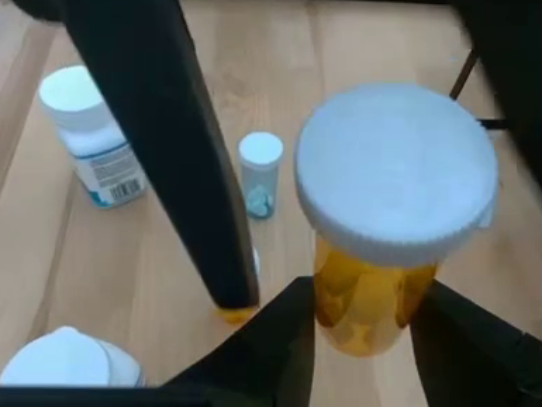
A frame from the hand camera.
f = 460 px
[INFO] fingertip-to-orange medicine bottle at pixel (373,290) distance: 0.03 m
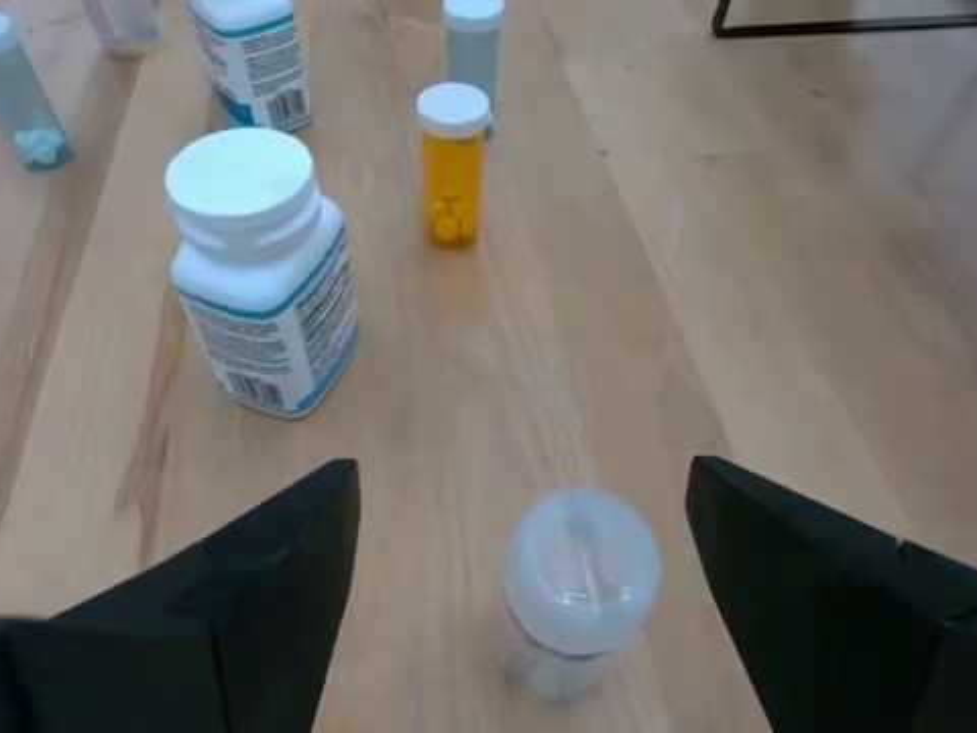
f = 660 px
[INFO] fingertip-to-translucent cap distance: 0.04 m
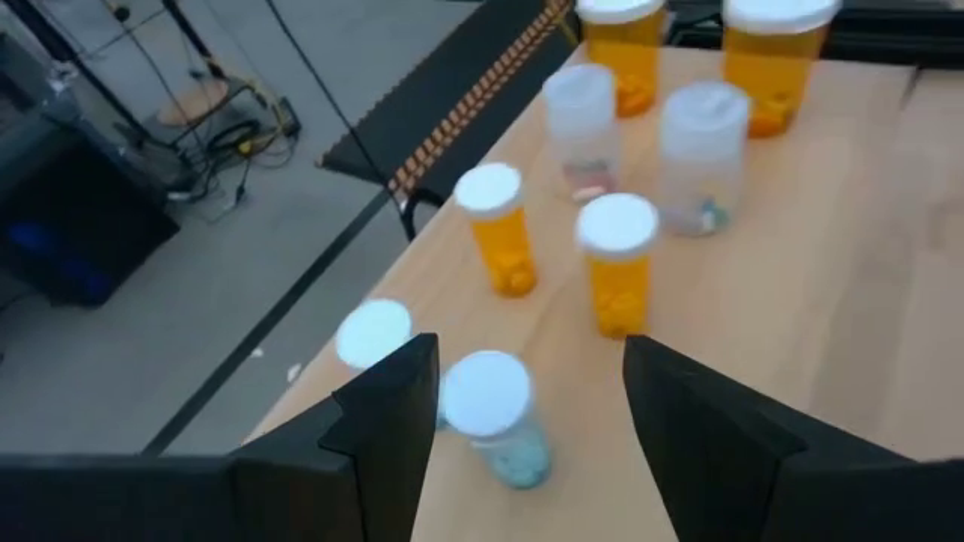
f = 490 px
[INFO] fingertip-to-small pale blue bottle at pixel (493,419) distance: 0.03 m
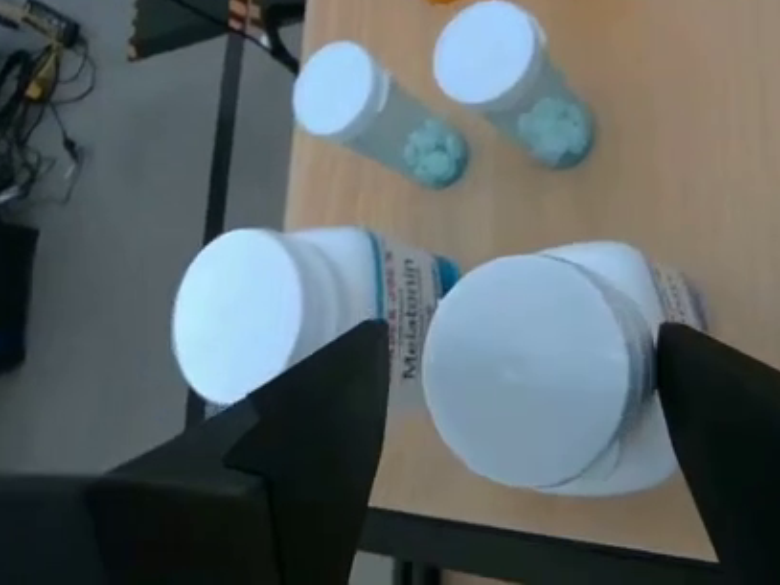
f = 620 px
[INFO] fingertip-to-wide white bottle at pixel (533,365) distance: 0.01 m
